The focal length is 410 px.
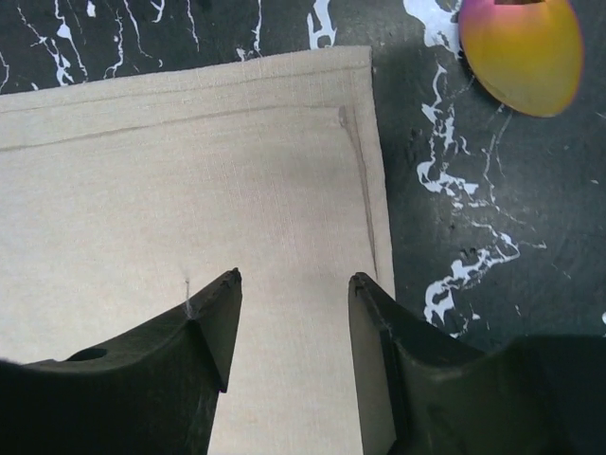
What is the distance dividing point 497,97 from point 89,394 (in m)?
0.178

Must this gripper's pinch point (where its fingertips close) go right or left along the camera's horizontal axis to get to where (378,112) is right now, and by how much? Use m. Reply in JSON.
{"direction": "right", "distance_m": 0.041}

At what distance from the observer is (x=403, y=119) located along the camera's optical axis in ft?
0.658

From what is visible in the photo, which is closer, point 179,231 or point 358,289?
point 358,289

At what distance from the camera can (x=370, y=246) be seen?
0.745 ft

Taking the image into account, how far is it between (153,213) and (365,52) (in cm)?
15.1

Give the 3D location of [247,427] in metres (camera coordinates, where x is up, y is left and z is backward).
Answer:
(-0.144, 0.040, -0.295)

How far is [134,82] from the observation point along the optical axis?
22.2 cm

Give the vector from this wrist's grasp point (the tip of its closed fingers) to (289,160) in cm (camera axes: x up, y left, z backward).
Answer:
(5.5, 0.3, -7.0)

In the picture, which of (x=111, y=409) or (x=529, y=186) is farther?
(x=529, y=186)

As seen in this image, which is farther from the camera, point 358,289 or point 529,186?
point 529,186

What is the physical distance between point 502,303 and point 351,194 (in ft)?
0.338

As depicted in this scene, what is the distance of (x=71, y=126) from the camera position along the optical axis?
0.240 meters

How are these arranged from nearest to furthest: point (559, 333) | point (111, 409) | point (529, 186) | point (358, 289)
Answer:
point (111, 409), point (358, 289), point (529, 186), point (559, 333)

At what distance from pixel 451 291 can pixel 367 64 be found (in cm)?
12.8

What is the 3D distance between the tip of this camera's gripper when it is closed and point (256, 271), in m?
0.102

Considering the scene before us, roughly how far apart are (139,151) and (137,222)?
4.5 centimetres

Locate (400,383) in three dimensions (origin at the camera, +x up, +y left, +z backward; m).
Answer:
(-0.024, -0.015, -0.063)

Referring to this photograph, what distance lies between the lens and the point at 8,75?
0.782ft

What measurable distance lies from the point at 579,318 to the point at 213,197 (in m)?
0.212

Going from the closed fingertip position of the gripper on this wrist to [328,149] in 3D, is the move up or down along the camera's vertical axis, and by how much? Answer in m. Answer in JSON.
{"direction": "up", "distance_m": 0.059}

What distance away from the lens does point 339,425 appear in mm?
276

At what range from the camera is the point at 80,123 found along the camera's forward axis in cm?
23.8

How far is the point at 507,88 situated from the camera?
0.166m

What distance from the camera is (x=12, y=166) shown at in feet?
0.848

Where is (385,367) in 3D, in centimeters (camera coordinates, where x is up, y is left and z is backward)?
(-2.5, -1.5, -7.3)

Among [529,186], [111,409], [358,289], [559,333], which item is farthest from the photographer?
[559,333]
